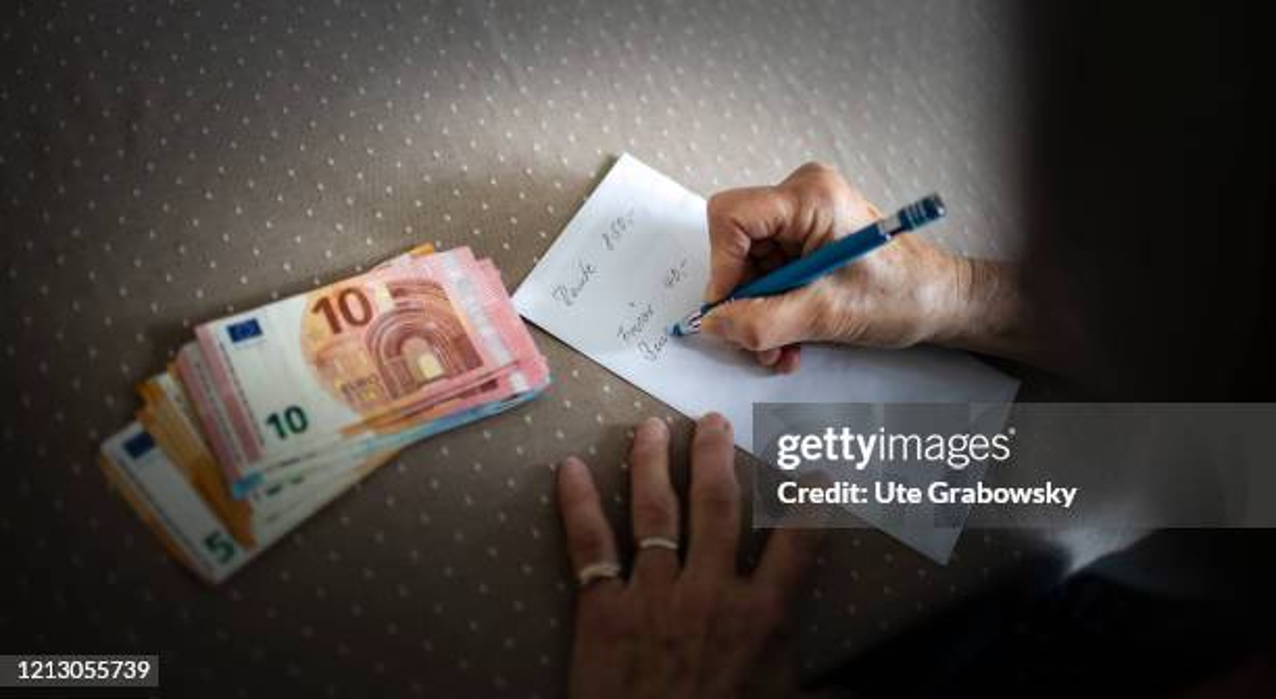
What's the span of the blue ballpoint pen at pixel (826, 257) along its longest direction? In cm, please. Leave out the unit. 11.8
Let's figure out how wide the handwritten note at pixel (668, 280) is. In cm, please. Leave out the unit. 9.5
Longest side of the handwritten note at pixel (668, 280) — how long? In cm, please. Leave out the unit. 22.1
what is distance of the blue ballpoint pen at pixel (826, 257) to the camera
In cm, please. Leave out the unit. 40.0
